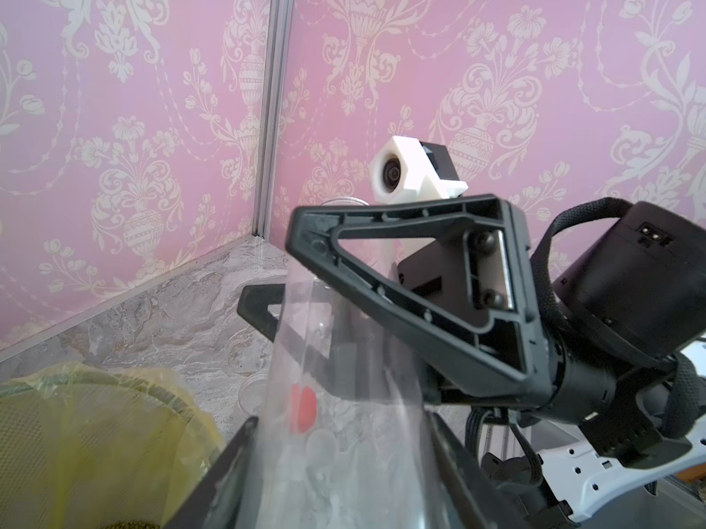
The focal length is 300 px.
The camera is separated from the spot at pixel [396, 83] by five hundred eighty-seven millimetres.
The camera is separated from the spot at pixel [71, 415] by two hundred fourteen millimetres.
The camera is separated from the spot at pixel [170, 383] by two hundred thirty-nine millimetres.
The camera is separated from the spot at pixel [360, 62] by six hundred three millimetres.
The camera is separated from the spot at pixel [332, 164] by seven hundred twenty-six millimetres.
